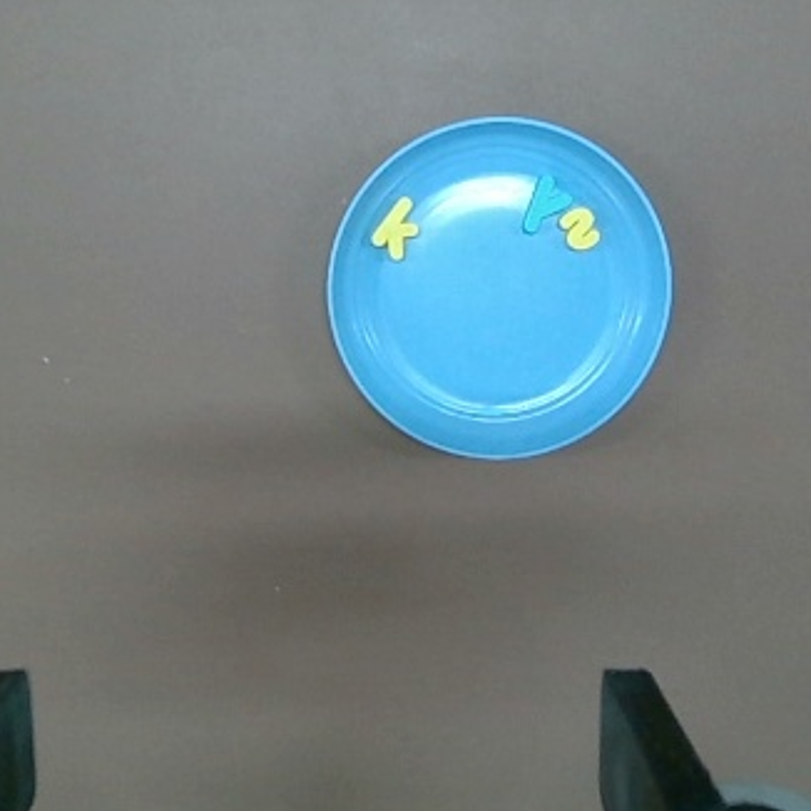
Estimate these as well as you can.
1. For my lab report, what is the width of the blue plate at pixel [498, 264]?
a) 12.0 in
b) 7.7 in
b
